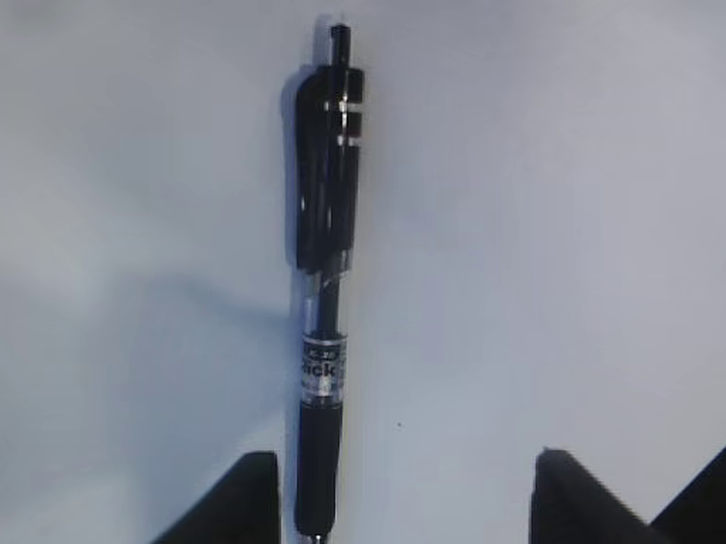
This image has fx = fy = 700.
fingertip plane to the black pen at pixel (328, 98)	6.7 cm
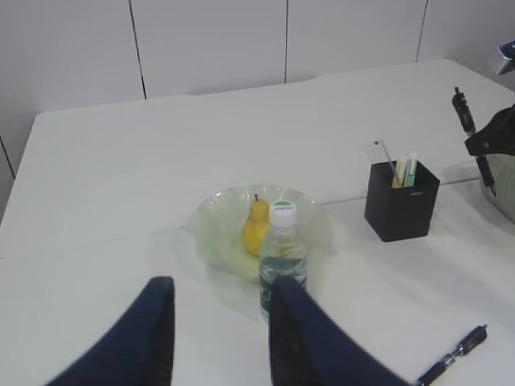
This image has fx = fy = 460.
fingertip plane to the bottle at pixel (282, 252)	38.1 cm
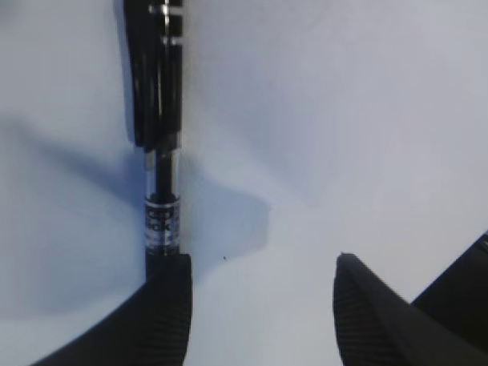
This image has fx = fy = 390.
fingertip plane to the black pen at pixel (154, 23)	1.2 cm
